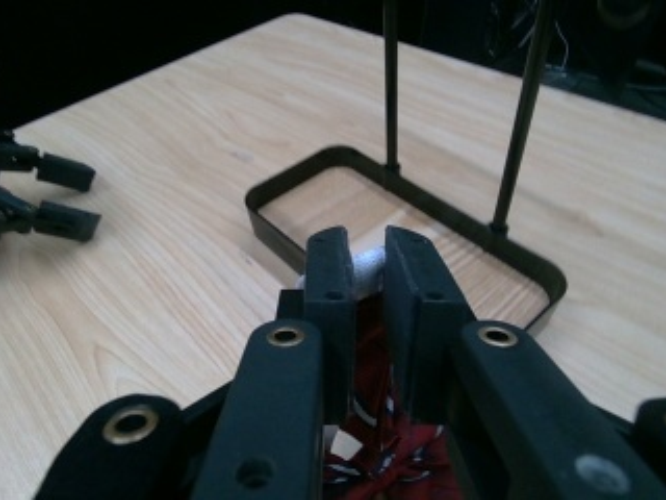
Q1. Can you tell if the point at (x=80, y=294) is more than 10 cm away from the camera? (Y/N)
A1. Y

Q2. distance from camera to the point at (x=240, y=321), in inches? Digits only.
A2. 10.9

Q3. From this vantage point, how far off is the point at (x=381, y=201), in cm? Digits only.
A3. 33.3

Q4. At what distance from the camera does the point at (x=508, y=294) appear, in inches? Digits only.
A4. 10.5

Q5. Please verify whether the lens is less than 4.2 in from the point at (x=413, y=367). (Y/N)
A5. Y

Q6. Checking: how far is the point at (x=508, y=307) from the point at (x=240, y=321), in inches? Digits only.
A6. 6.3

